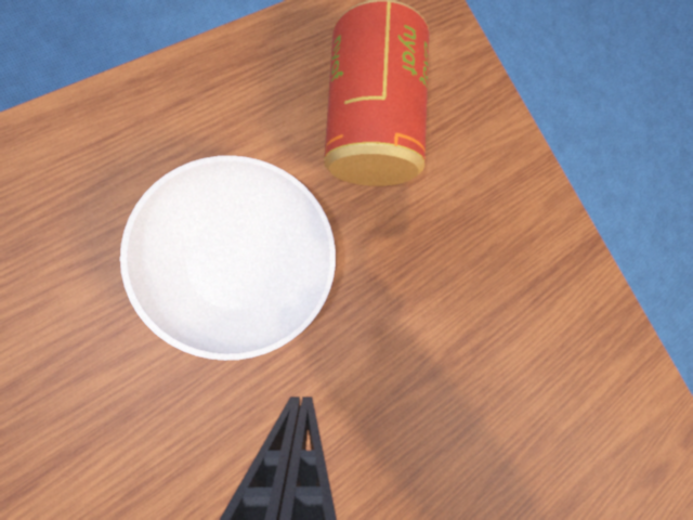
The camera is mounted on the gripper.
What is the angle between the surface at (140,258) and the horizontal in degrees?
~68°

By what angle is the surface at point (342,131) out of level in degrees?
~54°

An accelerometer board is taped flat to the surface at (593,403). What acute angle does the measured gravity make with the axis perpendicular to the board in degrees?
~0°

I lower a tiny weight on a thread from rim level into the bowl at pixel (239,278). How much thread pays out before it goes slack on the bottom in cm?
~4.0 centimetres

